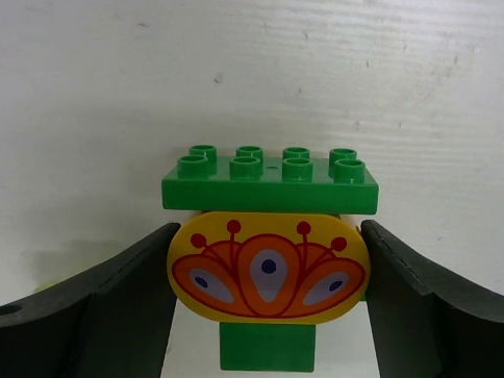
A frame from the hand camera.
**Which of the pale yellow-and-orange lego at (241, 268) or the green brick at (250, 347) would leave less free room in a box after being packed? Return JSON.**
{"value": "the pale yellow-and-orange lego"}

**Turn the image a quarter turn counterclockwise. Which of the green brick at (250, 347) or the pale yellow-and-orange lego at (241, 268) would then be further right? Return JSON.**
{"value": "the green brick"}

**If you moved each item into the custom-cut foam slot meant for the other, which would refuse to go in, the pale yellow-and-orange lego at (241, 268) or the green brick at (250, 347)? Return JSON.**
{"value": "the pale yellow-and-orange lego"}

